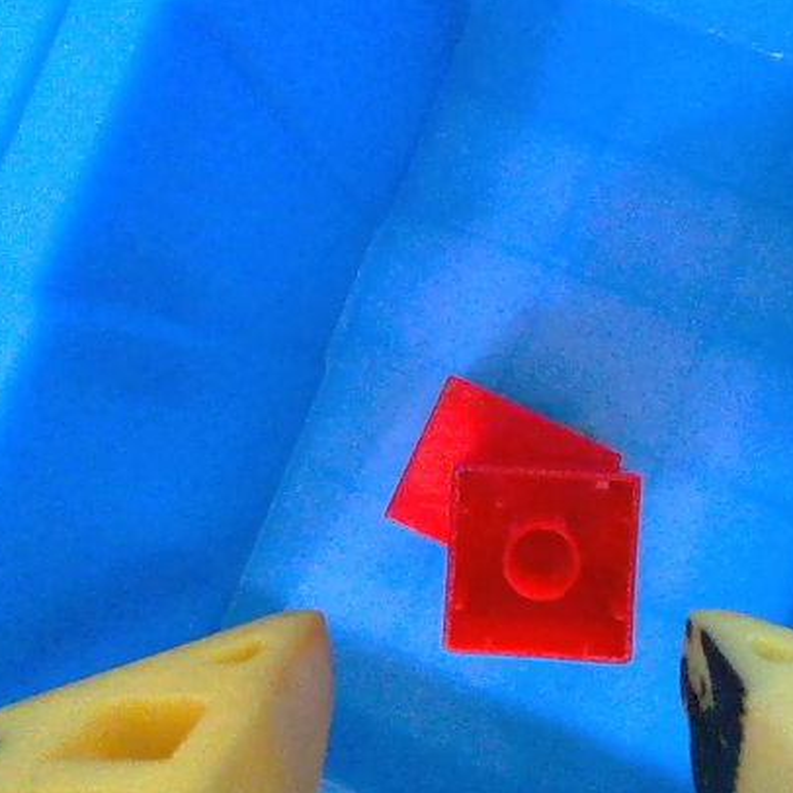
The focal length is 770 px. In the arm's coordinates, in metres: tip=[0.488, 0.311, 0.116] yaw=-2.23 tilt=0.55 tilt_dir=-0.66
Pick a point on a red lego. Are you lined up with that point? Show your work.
Red lego: at (543, 540)
Spot straight below the gripper: (504, 589)
Offset right in the picture ≈ 0.007 m
Offset up in the picture ≈ 0.008 m
Picture right, in the arm's axes = (cos(yaw), sin(yaw)) = (cos(-2.23), sin(-2.23)) = (-0.612, -0.790)
Picture up, in the arm's axes = (-sin(yaw), cos(yaw)) = (0.790, -0.612)
Move = offset right × picture right + offset up × picture up = 0.007 × (-0.612, -0.790) + 0.008 × (0.790, -0.612) = (0.002, -0.010) m
New position = tip + move = (0.488, 0.311) + (0.002, -0.010) = (0.490, 0.301) m
Length of the move = √(0.002² + (-0.010)²) = 0.010 m
Lined up (within 0.02 m)? 0.010 < 0.02, so yes
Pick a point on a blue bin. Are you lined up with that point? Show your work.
Blue bin: at (743, 182)
Spot straight below the gripper: (504, 589)
Offset right in the picture ≈ 0.059 m
Offset up in the picture ≈ 0.087 m
Picture right, in the arm's axes = (cos(yaw), sin(yaw)) = (cos(-2.23), sin(-2.23)) = (-0.612, -0.790)
Picture up, in the arm's axes = (-sin(yaw), cos(yaw)) = (0.790, -0.612)
Move = offset right × picture right + offset up × picture up = 0.059 × (-0.612, -0.790) + 0.087 × (0.790, -0.612) = (0.033, -0.100) m
New position = tip + move = (0.488, 0.311) + (0.033, -0.100) = (0.521, 0.211) m
Length of the move = √(0.033² + (-0.100)²) = 0.105 m
Lined up (within 0.02 m)? 0.105 ≥ 0.02, so no
